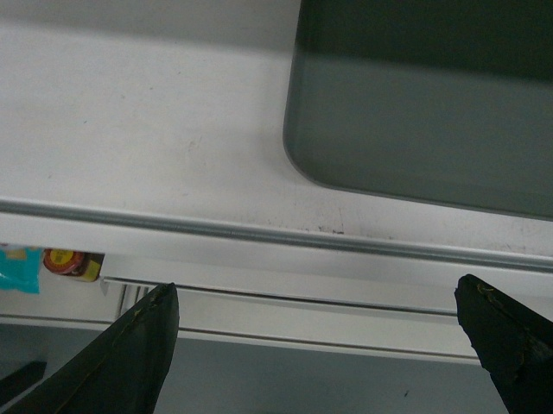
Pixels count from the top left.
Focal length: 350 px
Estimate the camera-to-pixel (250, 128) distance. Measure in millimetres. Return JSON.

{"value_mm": 220}

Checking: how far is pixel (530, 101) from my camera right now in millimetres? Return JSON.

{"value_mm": 238}

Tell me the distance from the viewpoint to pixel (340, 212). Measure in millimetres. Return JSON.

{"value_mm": 203}

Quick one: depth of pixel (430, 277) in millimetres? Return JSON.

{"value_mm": 207}

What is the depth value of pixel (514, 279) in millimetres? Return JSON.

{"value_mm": 204}

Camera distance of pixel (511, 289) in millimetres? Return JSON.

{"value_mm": 210}

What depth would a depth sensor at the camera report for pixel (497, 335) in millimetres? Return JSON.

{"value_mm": 84}

